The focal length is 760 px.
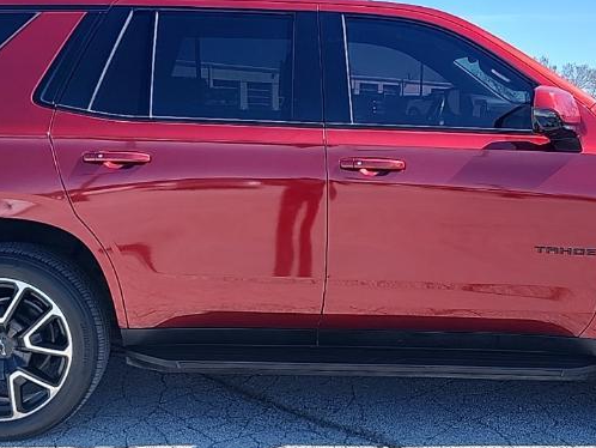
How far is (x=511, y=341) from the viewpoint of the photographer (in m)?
3.38

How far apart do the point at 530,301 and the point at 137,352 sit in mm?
1739

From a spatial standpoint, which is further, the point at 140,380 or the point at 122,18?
the point at 140,380

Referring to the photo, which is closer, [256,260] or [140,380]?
[256,260]

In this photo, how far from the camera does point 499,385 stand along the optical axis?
4070 mm

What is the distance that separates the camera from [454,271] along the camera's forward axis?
10.7ft

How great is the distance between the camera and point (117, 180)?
3.24 metres

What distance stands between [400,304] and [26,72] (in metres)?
1.95

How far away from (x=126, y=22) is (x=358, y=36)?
106 cm

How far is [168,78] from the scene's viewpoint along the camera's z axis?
132 inches

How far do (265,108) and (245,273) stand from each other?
2.39 ft

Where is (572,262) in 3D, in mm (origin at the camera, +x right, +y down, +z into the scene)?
(1184, 166, 3243)

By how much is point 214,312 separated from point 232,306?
9 centimetres

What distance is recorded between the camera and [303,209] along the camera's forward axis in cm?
322

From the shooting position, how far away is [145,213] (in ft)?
10.7

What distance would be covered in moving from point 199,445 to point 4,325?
100 cm

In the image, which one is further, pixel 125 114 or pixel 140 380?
pixel 140 380

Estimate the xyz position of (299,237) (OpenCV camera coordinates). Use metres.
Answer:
(0.01, 0.06, 3.25)

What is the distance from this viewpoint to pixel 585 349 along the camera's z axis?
3.36 m

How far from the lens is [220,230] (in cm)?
326

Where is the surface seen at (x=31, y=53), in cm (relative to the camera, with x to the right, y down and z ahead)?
(-119, -77, 339)
